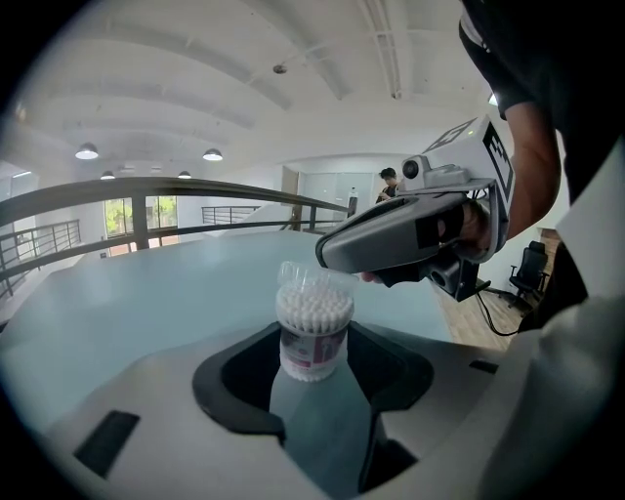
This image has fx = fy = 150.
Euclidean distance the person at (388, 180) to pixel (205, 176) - 686 centimeters
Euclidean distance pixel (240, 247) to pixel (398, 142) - 322 centimeters
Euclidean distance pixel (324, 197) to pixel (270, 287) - 490 centimeters
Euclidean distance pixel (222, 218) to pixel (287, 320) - 616 centimeters
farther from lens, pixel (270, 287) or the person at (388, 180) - the person at (388, 180)
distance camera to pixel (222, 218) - 506 centimeters
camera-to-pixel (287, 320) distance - 8 centimeters
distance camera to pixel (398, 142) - 216 centimeters
